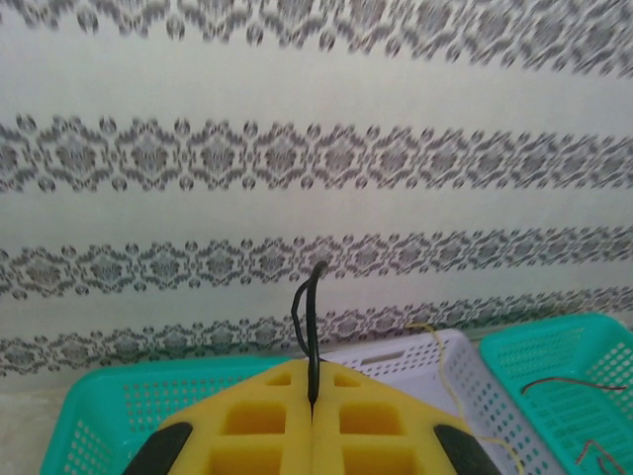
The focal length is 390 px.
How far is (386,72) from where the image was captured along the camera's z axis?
1.143 feet

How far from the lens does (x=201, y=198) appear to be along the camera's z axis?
0.386m

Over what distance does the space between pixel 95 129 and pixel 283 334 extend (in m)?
0.349

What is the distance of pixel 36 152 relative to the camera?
32.4cm

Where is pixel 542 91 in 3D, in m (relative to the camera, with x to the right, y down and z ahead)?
(0.238, -0.153, 0.394)

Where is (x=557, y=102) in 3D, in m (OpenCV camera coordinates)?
(0.262, -0.146, 0.407)

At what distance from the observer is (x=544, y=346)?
0.589 metres

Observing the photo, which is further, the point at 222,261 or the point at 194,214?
the point at 222,261

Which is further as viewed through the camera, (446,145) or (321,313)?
(321,313)

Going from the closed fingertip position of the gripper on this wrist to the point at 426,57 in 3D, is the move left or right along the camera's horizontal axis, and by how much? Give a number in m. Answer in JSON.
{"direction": "right", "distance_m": 0.104}

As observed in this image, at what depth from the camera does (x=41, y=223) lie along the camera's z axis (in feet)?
1.195

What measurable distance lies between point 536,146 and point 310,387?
0.462 metres

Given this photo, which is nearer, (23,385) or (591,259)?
(23,385)

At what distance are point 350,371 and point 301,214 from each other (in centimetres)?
34.6

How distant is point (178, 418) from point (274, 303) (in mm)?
440

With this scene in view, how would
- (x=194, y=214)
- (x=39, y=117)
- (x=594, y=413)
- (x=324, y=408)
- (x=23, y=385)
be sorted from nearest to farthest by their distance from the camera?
(x=324, y=408), (x=39, y=117), (x=194, y=214), (x=23, y=385), (x=594, y=413)

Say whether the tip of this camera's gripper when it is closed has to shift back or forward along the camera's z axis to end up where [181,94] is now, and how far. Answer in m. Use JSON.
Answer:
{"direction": "forward", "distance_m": 0.228}

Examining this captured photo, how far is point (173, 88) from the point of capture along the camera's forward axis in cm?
31.7

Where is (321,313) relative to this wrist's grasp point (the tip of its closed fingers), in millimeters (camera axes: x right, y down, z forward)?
(16, 65, 442)

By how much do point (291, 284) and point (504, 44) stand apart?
340 millimetres

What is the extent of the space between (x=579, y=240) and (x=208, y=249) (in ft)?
1.713

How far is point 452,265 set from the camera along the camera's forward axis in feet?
1.754

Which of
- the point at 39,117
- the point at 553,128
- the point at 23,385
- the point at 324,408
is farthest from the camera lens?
the point at 23,385

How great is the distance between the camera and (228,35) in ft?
0.991

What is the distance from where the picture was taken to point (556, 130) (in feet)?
1.407

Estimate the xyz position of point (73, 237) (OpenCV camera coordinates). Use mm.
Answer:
(-233, -4, 381)

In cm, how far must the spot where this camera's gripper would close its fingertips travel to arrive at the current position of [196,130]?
30.0
